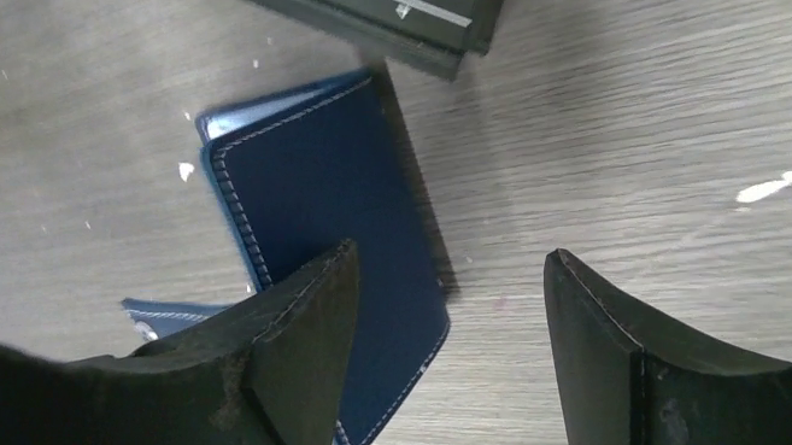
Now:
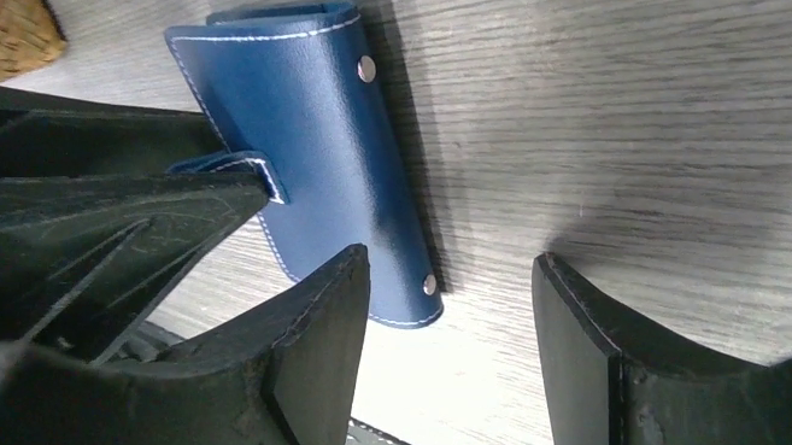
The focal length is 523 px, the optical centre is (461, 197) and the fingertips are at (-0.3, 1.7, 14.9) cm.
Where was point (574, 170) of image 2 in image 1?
[478, 193]
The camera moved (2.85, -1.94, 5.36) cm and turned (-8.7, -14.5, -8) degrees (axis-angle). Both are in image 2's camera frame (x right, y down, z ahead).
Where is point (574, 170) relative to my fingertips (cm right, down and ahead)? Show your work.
Match in image 1: (478, 193)
Lens distortion: small
With the camera's turn undone = (478, 193) rotated by (8.7, 14.5, 8) degrees = (622, 123)
Shift in x = 622 - 574 = 48 px
Pixels from centre = 622 - 461 = 161 px
Depth = (focal length * move right - pixels from centre * move ahead) / shift = (523 * 2.85 - 161 * 5.36) / 48 = (1490.55 - 862.96) / 48 = 627.59 / 48 = 13.1 cm
Right of the camera = (x - centre x) * depth / focal length = (574 - 461) * 13.1 / 523 = 2.8 cm
Down from the camera = (y - centre y) * depth / focal length = (170 - 197) * 13.1 / 523 = -0.7 cm
From the fingertips = (right, down, depth) - fingertips = (2.8, -0.7, 13.1) - (-0.3, 1.7, 14.9) = (3.1, -2.4, -1.8) cm
Between the fingers? no
